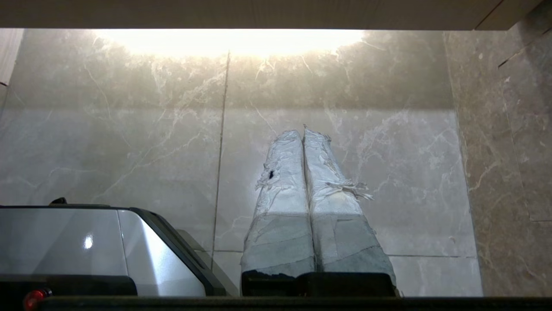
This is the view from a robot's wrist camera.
the spot at <342, 38> depth: 740 mm
dist the spot at <345, 20> to the spot at <125, 251>: 501 mm
which farther the spot at <391, 27> or the spot at <224, 75>: the spot at <224, 75>
the spot at <125, 251> depth (from camera): 375 mm
measured distance the spot at <224, 75> to the spot at <395, 91>: 436 mm
